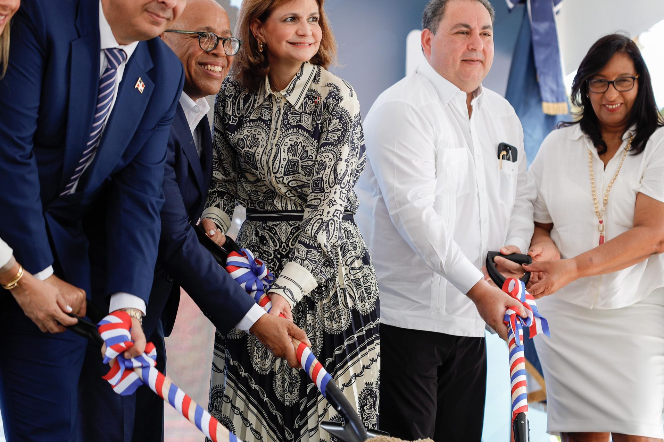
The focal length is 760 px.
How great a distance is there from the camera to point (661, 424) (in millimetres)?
2853

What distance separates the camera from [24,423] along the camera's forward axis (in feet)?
6.02

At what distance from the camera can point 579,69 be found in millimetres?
2932

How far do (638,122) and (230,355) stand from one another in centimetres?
174

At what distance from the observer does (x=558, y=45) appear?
14.1 feet

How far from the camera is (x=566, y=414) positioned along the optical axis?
2.93m

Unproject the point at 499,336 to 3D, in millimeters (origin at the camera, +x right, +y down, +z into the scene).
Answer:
(522, 360, 2374)

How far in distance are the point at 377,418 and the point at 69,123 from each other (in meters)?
1.22

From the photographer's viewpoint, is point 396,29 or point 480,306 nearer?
point 480,306

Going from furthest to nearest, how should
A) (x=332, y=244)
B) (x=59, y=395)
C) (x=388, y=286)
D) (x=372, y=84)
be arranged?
(x=372, y=84), (x=388, y=286), (x=332, y=244), (x=59, y=395)

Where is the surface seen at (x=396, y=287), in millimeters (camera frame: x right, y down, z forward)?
(224, 231, 2629)

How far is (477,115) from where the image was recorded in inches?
110

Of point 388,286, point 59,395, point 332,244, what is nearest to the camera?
point 59,395

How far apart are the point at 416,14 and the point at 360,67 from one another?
1.55ft

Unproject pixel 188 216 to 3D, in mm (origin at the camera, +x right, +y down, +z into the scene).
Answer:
(-431, -13, 2264)

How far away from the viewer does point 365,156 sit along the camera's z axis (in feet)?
8.08

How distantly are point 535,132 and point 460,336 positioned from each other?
206 cm

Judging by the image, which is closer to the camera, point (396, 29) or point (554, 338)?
point (554, 338)

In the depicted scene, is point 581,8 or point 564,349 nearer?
point 564,349

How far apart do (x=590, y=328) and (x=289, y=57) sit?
153cm

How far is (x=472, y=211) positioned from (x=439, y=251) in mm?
333

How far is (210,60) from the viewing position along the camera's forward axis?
235cm

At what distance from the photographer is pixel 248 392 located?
230 cm
